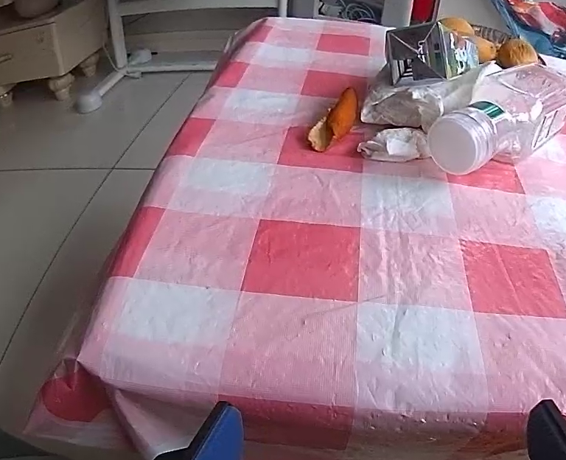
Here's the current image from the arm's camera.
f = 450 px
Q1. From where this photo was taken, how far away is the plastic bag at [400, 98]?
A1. 31.5 centimeters.

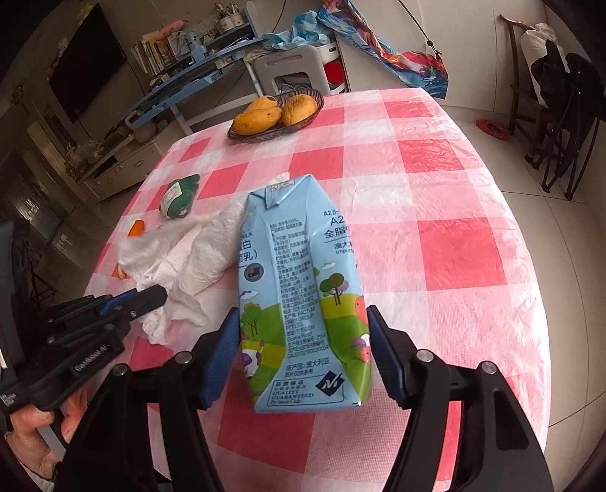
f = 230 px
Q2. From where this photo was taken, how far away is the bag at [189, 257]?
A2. 16.1 centimeters.

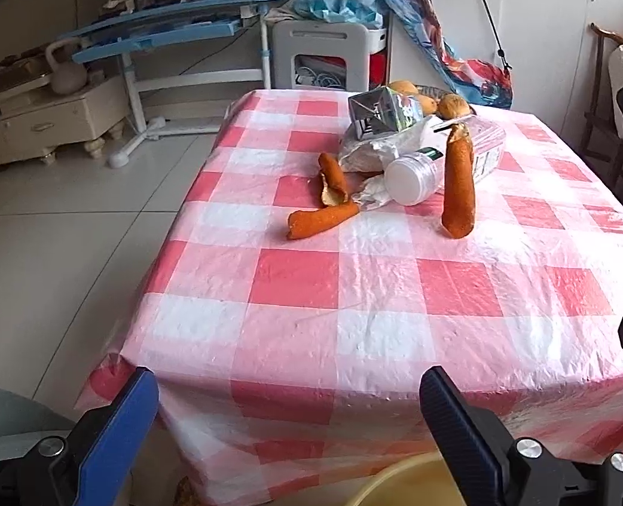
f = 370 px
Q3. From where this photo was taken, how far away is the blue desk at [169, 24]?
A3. 93.4 centimeters.

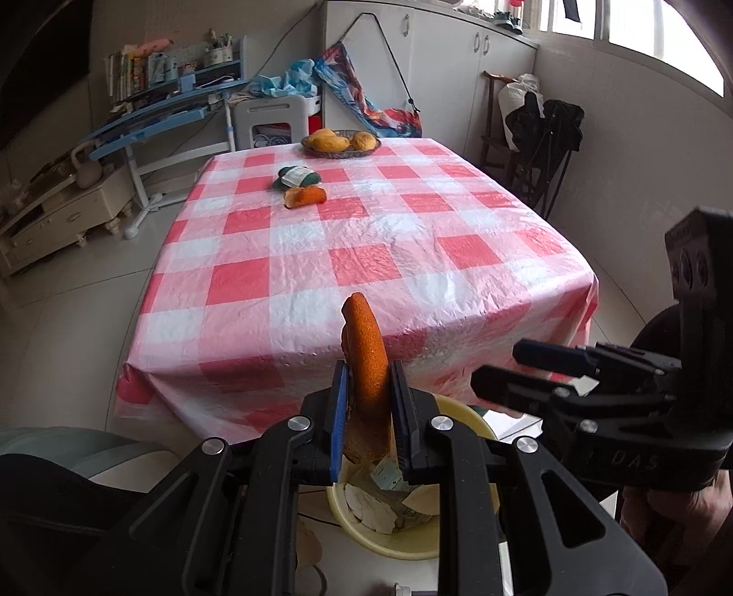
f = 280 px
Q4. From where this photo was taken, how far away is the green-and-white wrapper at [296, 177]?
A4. 34.4 centimeters.

